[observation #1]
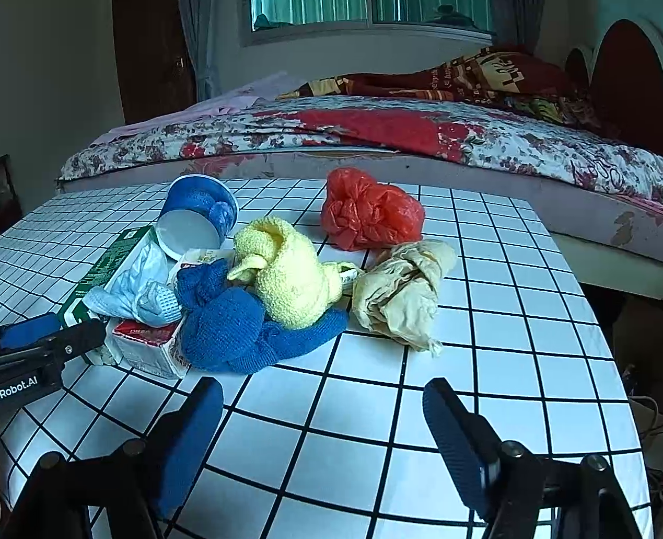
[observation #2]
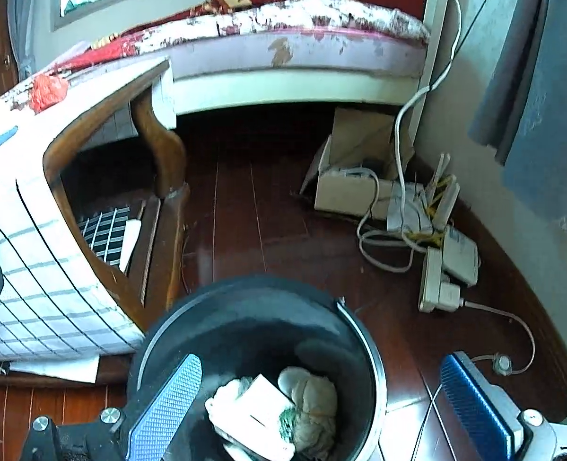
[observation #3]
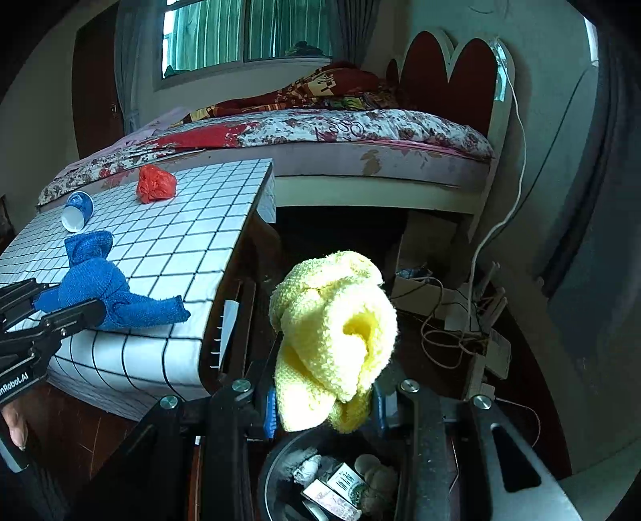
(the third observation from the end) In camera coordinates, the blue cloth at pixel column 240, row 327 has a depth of sixteen centimetres.
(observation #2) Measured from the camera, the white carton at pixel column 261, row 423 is thirty centimetres away.
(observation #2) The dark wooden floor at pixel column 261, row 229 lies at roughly seventy-three centimetres from the camera.
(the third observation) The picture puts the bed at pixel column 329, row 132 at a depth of fifty-six centimetres.
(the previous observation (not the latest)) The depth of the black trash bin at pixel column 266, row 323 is thirty-five centimetres.
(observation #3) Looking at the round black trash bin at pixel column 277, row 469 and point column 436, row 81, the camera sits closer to the round black trash bin at pixel column 277, row 469.
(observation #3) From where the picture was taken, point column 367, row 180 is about sixty-six centimetres away.
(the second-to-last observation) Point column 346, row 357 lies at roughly twenty-nine centimetres from the camera.
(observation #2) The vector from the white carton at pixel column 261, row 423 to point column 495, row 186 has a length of seventy-one centimetres.
